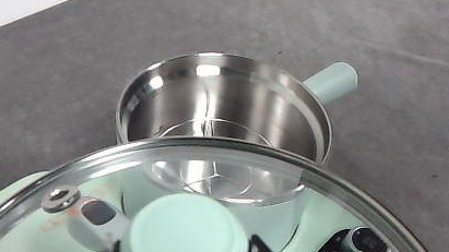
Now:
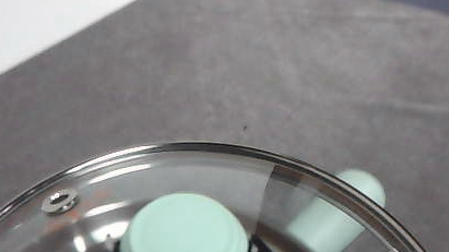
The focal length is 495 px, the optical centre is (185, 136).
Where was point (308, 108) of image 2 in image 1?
[330, 46]
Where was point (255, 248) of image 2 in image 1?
on the gripper
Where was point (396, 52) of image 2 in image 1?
[410, 16]
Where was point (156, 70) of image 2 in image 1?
[218, 2]
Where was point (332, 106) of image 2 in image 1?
[349, 47]
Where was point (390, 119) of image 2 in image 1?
[391, 62]
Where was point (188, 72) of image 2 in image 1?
[242, 7]
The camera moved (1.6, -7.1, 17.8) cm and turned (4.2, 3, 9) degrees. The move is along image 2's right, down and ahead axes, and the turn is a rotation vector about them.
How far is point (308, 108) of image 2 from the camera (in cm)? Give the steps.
Match in image 1: (330, 46)
Lens distortion: small
With the camera's turn undone = (330, 46) rotated by (-4.2, -3, -9) degrees = (288, 65)
Parallax in y = 65 - 108 = -43 px
Pixels from centre = 65 - 136 = -71 px
Depth = (focal length × move down - pixels from centre × move ahead) / parallax = (495 × (-7.1) - (-71) × 17.8) / (-43) = (-3514.5 - (-1263.8)) / (-43) = -2250.7 / (-43) = 52.3 cm
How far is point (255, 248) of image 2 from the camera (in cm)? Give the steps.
Match in image 1: it moves with the camera, so can't triangulate
Estimated depth ≈ 11.1 cm
